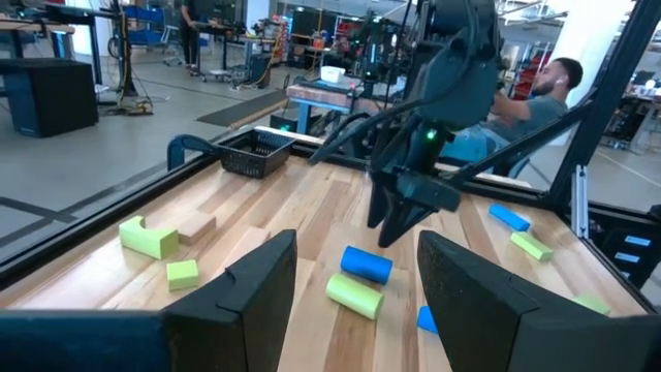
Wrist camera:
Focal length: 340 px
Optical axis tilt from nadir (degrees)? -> around 67°
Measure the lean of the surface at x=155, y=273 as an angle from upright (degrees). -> around 90°
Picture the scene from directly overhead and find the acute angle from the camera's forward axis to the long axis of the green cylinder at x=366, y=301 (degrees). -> around 61°
